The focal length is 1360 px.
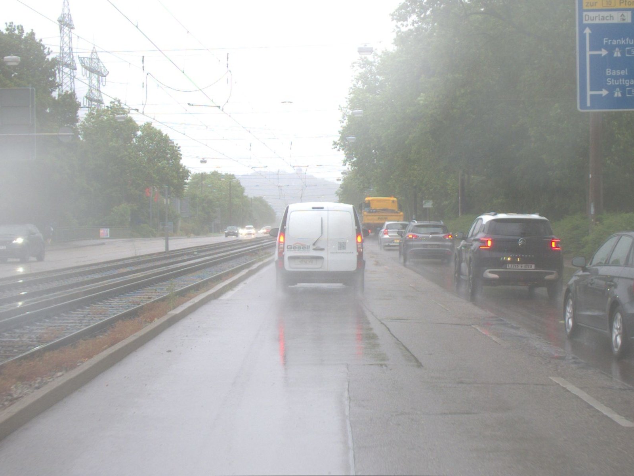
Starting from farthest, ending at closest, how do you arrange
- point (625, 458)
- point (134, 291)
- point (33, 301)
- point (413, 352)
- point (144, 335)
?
point (134, 291)
point (33, 301)
point (144, 335)
point (413, 352)
point (625, 458)

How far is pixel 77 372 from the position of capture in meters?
13.9

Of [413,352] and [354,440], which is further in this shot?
[413,352]

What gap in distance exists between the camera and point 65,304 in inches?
1026

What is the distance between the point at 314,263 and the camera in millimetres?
25421

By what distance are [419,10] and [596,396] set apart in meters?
38.7

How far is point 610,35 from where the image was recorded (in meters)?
38.9

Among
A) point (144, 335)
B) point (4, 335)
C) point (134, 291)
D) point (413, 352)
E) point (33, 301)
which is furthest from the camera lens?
point (134, 291)

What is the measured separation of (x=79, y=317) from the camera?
23.2 metres

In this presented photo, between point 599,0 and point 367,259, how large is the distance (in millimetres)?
16897

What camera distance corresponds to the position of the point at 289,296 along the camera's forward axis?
25.3 metres

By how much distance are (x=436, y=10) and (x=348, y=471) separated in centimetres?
4229

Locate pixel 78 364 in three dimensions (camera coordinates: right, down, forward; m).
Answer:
(-2.51, 1.32, 14.29)

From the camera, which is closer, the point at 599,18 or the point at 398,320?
the point at 398,320

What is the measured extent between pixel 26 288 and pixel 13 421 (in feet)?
78.4

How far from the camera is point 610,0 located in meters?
39.0

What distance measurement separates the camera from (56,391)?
39.7ft

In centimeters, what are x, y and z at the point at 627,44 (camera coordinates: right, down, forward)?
(891, -551, 3891)

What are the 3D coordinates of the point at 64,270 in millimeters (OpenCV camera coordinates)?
(-8025, 1038, 43248)

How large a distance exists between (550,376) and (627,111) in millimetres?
26902

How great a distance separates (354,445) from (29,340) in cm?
1048

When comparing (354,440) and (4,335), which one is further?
(4,335)

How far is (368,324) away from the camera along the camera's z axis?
2539 cm
